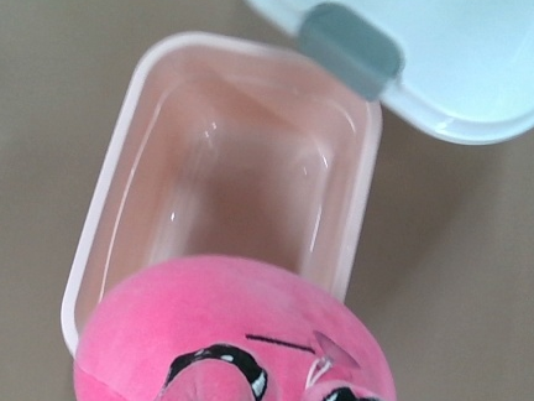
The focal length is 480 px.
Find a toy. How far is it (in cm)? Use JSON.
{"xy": [204, 359], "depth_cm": 17.1}
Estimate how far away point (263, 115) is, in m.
0.54
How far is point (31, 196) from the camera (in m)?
0.58
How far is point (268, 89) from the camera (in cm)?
49.5
